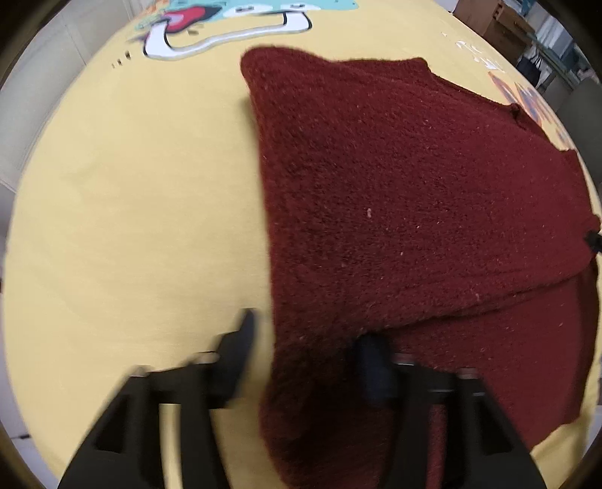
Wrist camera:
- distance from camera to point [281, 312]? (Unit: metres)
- About 0.109m from the camera.
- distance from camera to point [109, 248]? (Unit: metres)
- About 0.119m from the camera.
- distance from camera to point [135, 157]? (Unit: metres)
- About 0.135m from the camera.
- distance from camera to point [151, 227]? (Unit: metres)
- About 0.124m from the camera.
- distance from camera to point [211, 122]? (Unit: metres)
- About 0.143m from the camera.
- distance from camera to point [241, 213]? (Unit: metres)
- About 0.128m from the camera.
